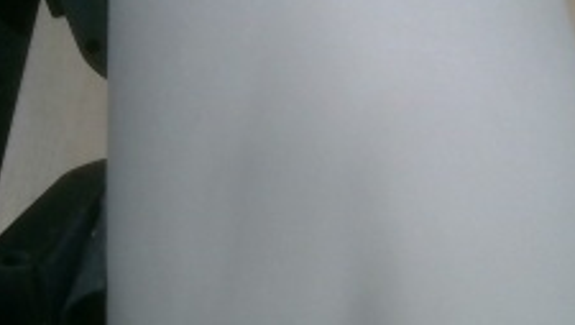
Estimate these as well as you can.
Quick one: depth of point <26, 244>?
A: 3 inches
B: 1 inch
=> A
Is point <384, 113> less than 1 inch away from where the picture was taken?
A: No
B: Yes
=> A
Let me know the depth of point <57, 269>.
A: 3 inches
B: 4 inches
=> A
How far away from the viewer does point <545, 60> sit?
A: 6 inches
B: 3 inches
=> B
